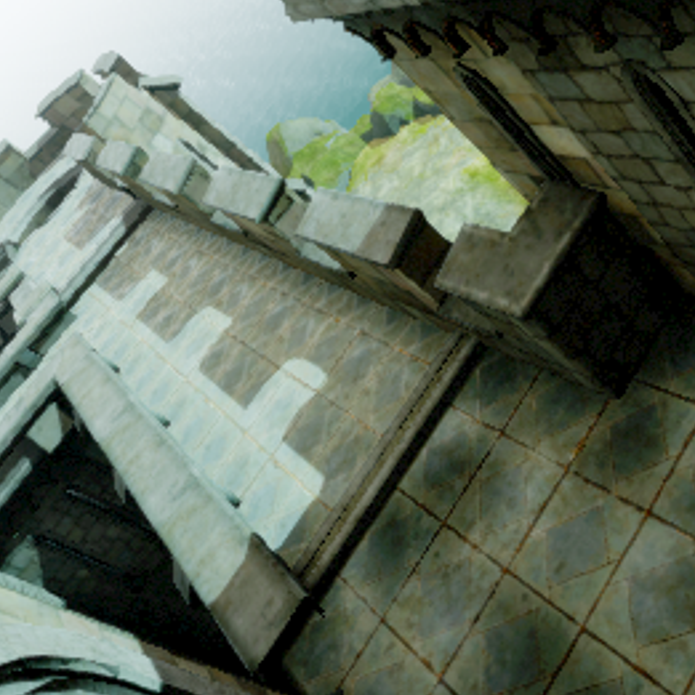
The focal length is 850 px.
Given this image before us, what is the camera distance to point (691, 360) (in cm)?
706

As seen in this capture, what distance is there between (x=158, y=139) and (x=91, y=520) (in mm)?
11414

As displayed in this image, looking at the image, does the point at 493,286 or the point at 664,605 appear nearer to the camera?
the point at 664,605

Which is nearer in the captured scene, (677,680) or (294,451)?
(677,680)

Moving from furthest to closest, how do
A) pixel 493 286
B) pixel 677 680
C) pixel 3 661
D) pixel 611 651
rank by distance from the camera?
pixel 493 286
pixel 611 651
pixel 677 680
pixel 3 661

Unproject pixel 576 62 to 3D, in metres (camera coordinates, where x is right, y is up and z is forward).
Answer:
(1.46, 1.83, 5.11)

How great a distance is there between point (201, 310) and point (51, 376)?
3.47 meters

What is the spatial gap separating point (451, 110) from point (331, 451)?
4.90 meters

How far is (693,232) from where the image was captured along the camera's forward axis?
621cm

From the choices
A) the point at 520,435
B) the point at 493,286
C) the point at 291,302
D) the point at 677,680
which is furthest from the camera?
the point at 291,302

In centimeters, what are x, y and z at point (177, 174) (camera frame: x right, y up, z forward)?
(-275, 302, 1512)

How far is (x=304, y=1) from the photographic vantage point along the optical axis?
21.5 ft

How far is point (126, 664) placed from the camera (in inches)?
233

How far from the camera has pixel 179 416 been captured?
1426 cm

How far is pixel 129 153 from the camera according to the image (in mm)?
18210

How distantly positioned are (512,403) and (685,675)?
324cm

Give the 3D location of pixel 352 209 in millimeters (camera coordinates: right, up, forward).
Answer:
(114, 1572, 9551)

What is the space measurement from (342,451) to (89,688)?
17.1 feet

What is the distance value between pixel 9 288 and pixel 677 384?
66.8 feet

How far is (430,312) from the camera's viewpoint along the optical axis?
386 inches

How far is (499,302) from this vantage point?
6.93m

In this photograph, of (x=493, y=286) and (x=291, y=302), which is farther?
(x=291, y=302)

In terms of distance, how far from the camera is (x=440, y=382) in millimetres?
9295
